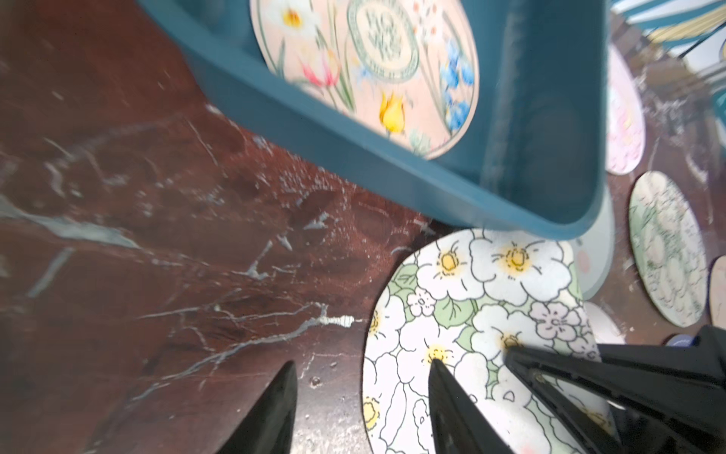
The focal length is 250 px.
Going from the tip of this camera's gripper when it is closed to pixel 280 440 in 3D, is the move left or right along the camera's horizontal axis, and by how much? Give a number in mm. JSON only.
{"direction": "left", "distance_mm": 25}

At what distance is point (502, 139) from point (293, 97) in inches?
7.49

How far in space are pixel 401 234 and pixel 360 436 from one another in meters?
0.115

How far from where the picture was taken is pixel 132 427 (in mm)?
110

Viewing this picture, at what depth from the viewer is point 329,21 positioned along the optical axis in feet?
0.553

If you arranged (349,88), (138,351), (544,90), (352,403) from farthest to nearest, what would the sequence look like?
(544,90), (349,88), (352,403), (138,351)

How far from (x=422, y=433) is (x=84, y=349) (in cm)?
17.8

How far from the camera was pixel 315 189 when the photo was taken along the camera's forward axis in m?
0.157

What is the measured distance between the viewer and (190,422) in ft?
0.387

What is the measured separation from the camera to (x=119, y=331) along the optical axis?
0.372ft

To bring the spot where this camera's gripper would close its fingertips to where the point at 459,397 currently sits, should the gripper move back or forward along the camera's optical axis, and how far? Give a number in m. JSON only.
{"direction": "back", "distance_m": 0.022}

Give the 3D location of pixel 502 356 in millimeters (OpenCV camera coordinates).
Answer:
(86, 75, 156)

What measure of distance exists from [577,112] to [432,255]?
0.136m

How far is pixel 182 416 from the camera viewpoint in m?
0.117

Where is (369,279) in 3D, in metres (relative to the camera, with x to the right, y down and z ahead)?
(0.005, 0.032, 0.162)

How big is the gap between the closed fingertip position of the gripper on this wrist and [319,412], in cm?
6.7

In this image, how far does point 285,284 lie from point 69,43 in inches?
5.94

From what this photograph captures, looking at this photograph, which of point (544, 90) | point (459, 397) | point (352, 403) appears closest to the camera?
point (459, 397)

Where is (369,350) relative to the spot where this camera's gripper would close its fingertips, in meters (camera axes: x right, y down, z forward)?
(0.005, 0.020, 0.057)

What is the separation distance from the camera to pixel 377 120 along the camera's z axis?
6.77 inches

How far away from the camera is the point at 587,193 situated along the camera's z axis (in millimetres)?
147

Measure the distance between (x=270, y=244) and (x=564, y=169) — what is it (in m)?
0.190

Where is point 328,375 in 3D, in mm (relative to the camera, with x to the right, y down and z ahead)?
(-19, 79, 144)

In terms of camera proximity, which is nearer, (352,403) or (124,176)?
(124,176)

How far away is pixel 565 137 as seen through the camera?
0.174 meters

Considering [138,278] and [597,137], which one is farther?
[597,137]

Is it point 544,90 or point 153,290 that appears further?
point 544,90
